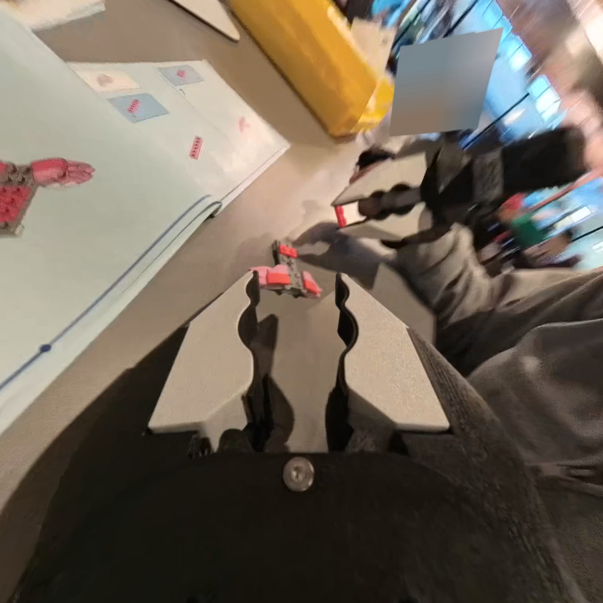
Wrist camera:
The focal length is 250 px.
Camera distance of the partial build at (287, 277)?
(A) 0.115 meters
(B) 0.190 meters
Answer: (B) 0.190 meters
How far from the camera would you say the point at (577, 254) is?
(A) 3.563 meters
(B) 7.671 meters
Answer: (A) 3.563 meters
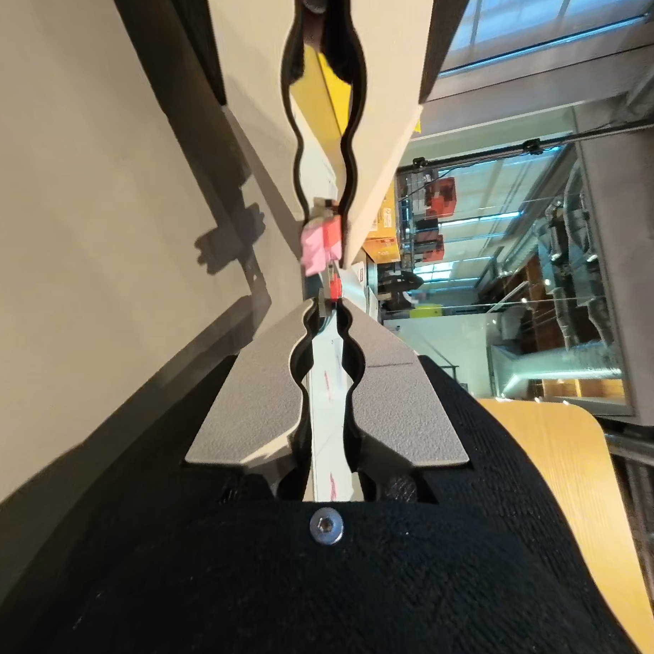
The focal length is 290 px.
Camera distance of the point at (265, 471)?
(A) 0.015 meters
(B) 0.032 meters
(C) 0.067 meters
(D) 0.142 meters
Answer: (C) 0.067 meters
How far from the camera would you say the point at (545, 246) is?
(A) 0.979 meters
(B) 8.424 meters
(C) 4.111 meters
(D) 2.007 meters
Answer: (C) 4.111 meters
